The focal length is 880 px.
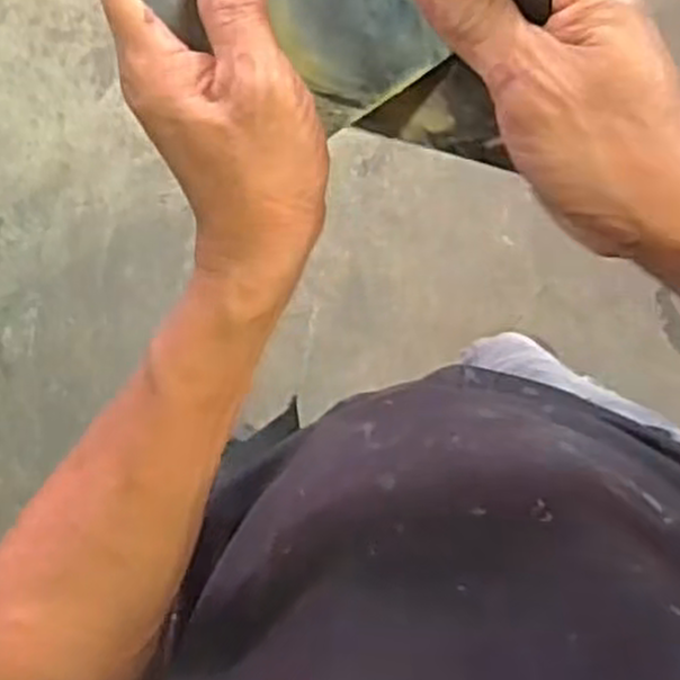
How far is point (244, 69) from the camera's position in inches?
12.05

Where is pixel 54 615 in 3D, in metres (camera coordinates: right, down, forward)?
(-0.116, 0.110, 0.360)

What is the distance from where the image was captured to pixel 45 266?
1403mm

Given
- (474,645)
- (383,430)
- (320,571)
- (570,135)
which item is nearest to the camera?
(570,135)

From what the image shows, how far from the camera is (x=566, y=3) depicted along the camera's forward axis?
29.0 cm

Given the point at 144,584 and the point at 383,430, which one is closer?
the point at 144,584

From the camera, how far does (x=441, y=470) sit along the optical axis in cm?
41.7

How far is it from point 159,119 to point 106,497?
0.510ft

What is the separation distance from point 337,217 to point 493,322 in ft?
0.992

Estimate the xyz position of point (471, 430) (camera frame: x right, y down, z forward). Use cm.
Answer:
(6.2, 4.2, 44.5)

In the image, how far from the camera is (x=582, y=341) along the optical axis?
1.428 m

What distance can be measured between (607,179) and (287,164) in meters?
0.109

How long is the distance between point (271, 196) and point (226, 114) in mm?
35

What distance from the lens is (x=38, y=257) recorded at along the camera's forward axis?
4.608 feet

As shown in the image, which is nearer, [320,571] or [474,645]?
[474,645]

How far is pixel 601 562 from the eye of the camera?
346 mm

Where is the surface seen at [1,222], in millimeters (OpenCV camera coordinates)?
(-570, -196, 1409)

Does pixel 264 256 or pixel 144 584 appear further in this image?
pixel 144 584

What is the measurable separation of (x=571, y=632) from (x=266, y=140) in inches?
7.75

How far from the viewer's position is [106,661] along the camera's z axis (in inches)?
14.82

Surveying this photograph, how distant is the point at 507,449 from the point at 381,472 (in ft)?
0.193

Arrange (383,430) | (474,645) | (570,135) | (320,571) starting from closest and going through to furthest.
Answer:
1. (570,135)
2. (474,645)
3. (320,571)
4. (383,430)

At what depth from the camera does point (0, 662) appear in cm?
35.7
